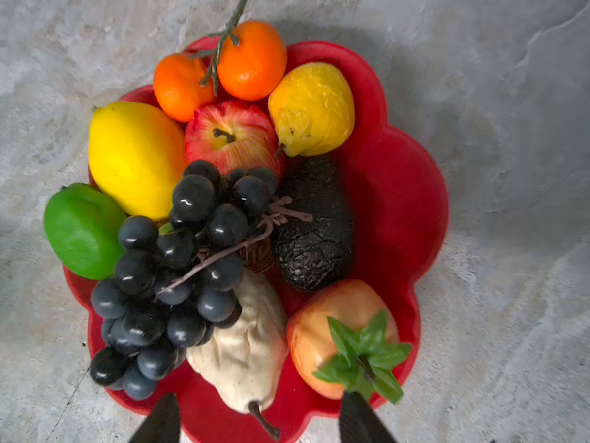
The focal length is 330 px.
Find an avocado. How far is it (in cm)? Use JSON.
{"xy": [314, 226], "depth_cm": 19.3}
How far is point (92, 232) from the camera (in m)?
0.209
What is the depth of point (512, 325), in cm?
20.6
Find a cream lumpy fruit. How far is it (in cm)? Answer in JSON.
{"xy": [247, 340], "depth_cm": 18.1}
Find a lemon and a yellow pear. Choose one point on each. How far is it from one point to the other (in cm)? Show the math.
Lemon: pixel (133, 157), depth ≈ 21.0 cm
Yellow pear: pixel (311, 106), depth ≈ 19.0 cm
Difference in the image plane ≈ 11.2 cm
Depth difference = 21.0 - 19.0 = 2.0 cm
Total distance = √(difference in the image plane² + depth difference²) = √(11.2² + 2.0²) = 11.4 cm
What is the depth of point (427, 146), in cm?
23.4
